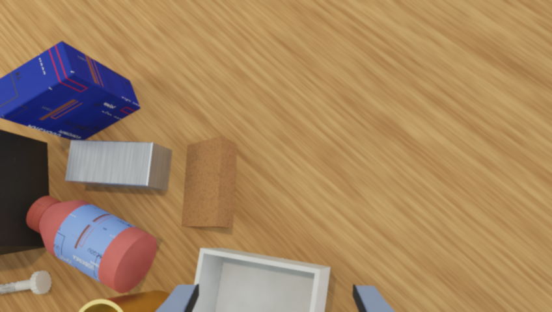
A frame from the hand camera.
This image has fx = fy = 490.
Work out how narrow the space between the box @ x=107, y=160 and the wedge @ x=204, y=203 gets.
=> 13 millimeters
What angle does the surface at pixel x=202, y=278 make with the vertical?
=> 0°
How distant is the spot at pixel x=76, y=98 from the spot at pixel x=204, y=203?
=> 125 millimeters
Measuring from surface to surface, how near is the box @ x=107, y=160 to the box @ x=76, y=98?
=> 11 millimeters
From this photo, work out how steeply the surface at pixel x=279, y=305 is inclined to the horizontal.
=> 0°
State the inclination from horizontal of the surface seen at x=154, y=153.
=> 89°
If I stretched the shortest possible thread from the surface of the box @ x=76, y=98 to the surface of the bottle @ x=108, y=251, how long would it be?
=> 50 millimeters
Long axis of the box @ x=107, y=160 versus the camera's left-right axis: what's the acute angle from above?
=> 5°
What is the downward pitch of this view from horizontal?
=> 71°
